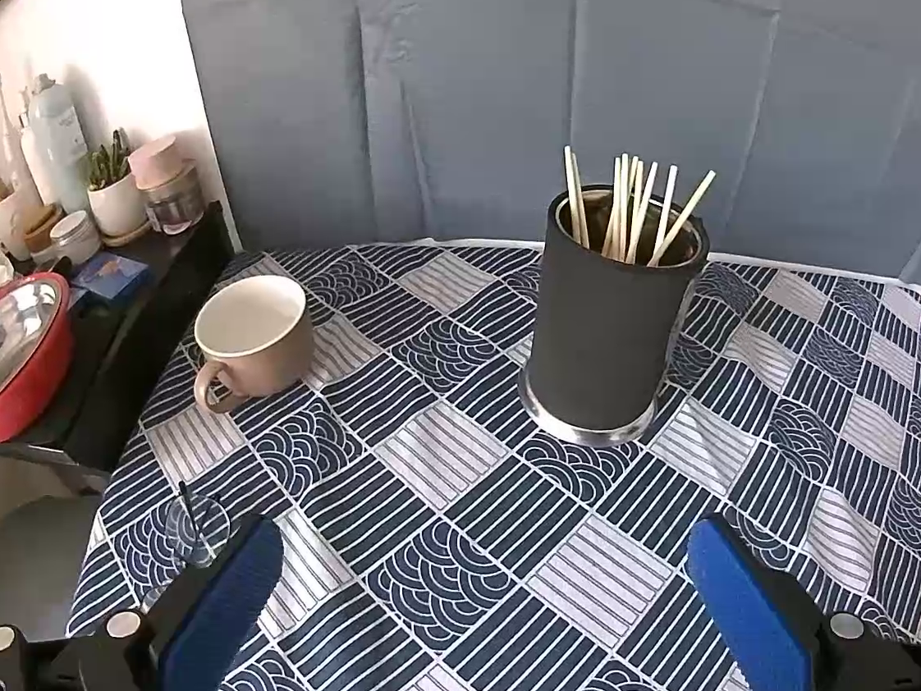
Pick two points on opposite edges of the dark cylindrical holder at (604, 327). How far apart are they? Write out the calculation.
Physical size ~ 9.8 cm
Edge pixels: (537, 307), (677, 330)
Size in the image = sqrt((677 - 537)**2 + (330 - 307)**2) = 142 px
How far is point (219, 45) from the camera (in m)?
0.37
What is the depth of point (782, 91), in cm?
39.4
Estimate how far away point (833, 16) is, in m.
0.32
